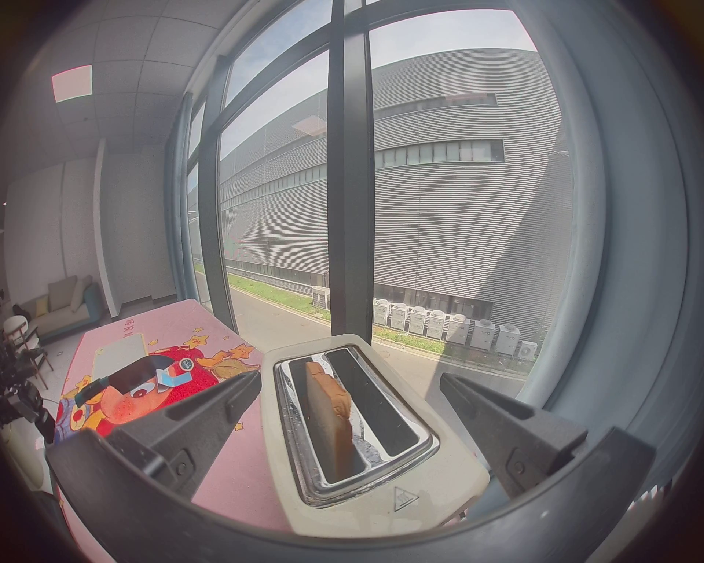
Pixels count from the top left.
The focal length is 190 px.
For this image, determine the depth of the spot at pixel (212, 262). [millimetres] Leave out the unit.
1344

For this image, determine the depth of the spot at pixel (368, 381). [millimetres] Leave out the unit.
164

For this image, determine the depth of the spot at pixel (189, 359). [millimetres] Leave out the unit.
371

